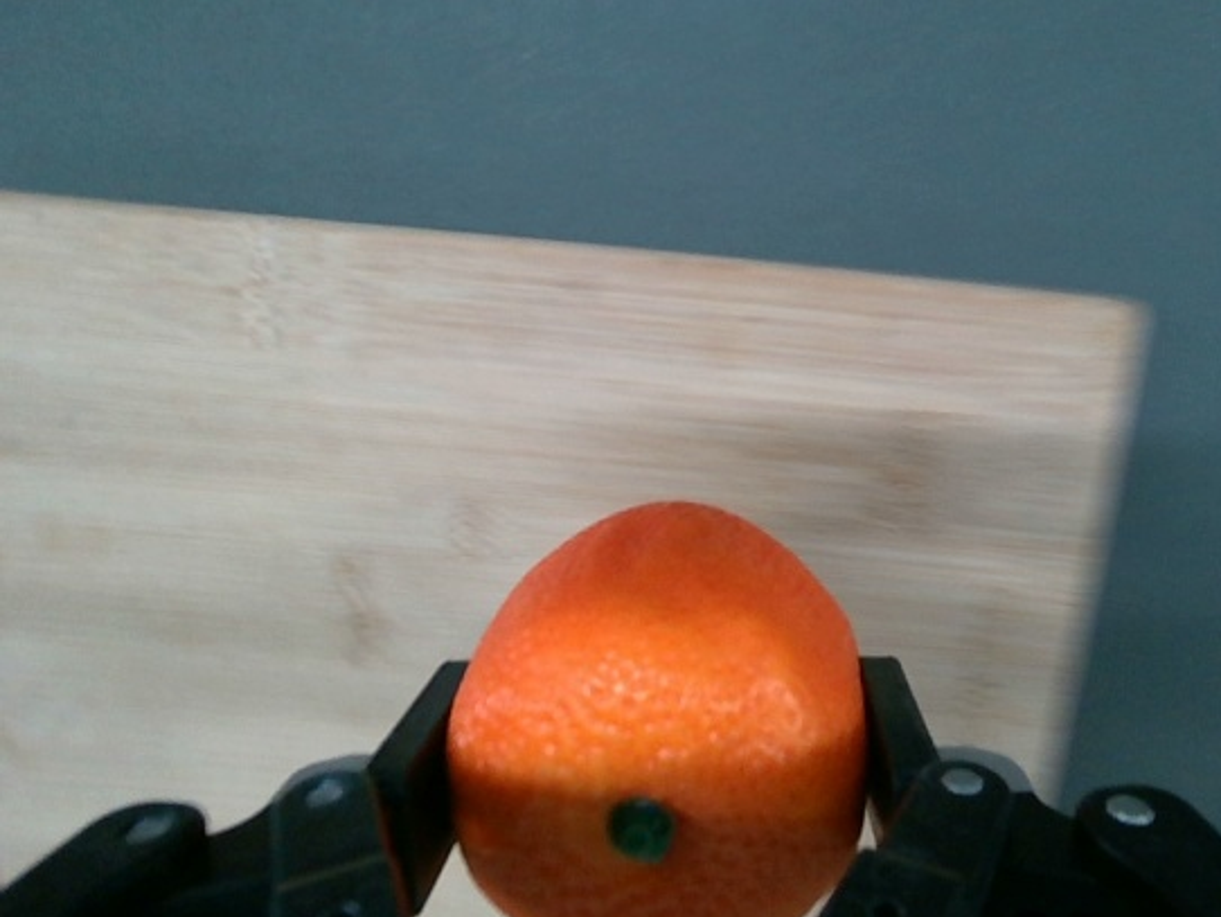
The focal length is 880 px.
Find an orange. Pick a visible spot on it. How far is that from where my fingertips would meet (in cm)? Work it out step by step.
Where the fingertips would meet: at (673, 734), depth ≈ 16.4 cm
Orange: at (656, 746), depth ≈ 12.0 cm
Forward = object depth - fingertip depth = 12.0 - 16.4 = -4.4 cm
Right of the fingertips ≈ 0.0 cm
Down from the fingertips ≈ -1.5 cm
Distance = sqrt(forward^2 + right^2 + down^2) = sqrt((-4.4)^2 + 0.0^2 + (-1.5)^2) = 4.6 cm
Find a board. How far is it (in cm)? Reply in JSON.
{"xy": [341, 440], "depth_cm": 24.6}
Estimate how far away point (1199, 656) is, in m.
0.270
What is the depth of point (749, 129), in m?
0.237
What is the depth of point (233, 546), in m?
0.254
